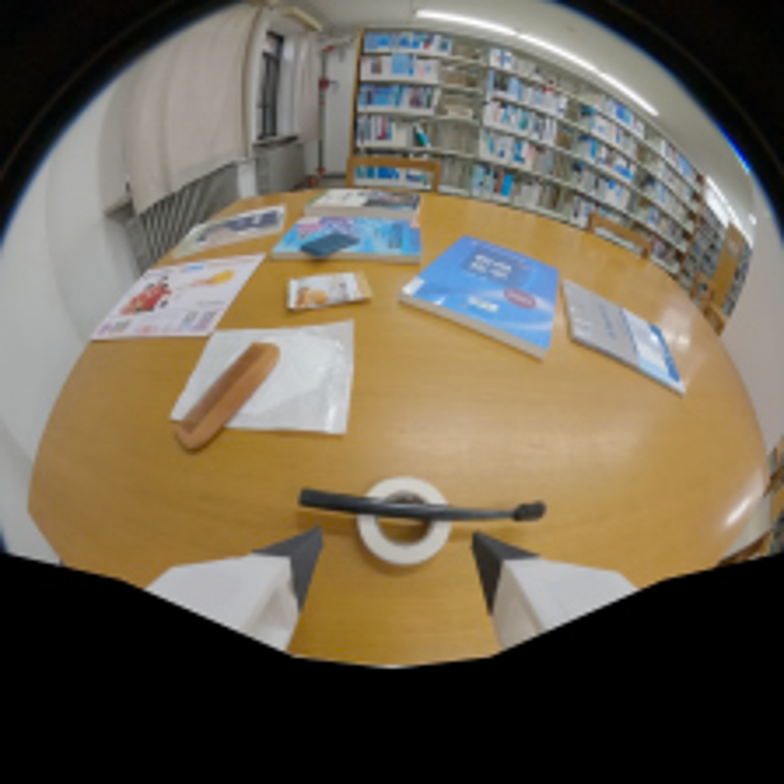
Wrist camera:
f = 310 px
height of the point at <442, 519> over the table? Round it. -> It's 2 centimeters up.
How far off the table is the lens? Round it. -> The camera is at 23 centimeters.
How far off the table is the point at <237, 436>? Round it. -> Its height is 0 centimeters.
